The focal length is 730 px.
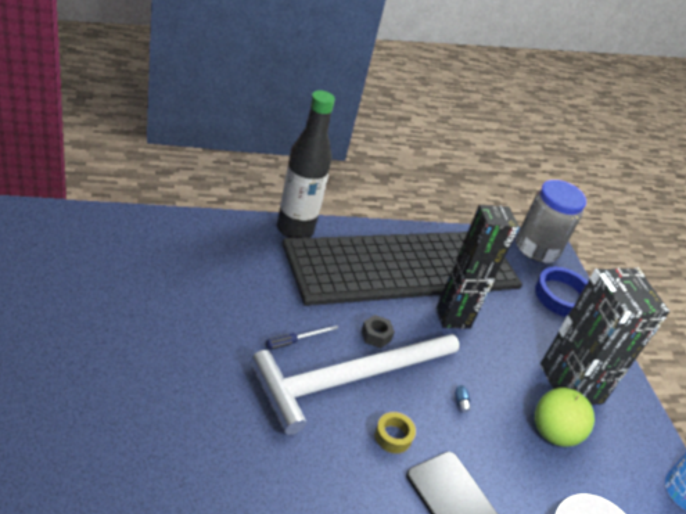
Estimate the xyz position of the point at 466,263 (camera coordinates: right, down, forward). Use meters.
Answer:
(0.166, 0.009, 0.977)

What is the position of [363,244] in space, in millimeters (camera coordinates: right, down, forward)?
(33, -19, 1129)

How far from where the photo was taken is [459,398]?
93.7cm

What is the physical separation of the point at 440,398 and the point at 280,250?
1.084ft

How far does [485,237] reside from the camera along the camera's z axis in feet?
3.069

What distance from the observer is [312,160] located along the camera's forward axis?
103.4 cm

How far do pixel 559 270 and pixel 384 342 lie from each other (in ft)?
1.169

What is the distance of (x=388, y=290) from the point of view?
3.489ft

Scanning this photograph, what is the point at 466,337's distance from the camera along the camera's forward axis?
41.09 inches

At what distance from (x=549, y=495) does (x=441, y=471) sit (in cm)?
14.0

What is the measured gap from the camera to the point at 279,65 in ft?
7.694

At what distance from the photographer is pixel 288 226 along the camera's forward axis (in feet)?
3.649

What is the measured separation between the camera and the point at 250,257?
3.532ft

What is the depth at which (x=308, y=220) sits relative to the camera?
110.6 cm

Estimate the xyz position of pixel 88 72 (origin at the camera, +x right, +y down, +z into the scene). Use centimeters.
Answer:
(-90.4, -65.5, 270.9)

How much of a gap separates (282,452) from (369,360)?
16.8 centimetres

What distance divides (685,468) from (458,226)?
0.533 metres
